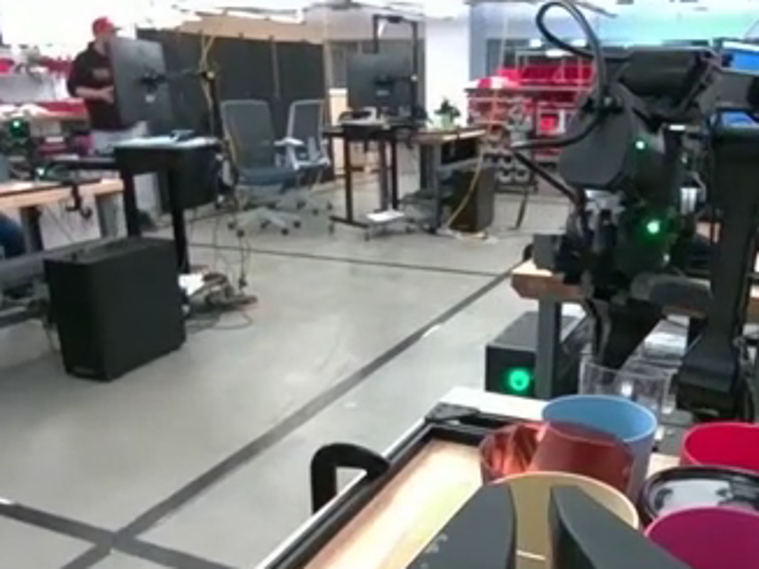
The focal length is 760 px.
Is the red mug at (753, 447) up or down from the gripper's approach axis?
Down.
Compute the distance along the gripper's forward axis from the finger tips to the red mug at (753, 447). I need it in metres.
0.35 metres.
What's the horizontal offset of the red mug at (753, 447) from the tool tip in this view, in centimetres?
17 centimetres to the right.
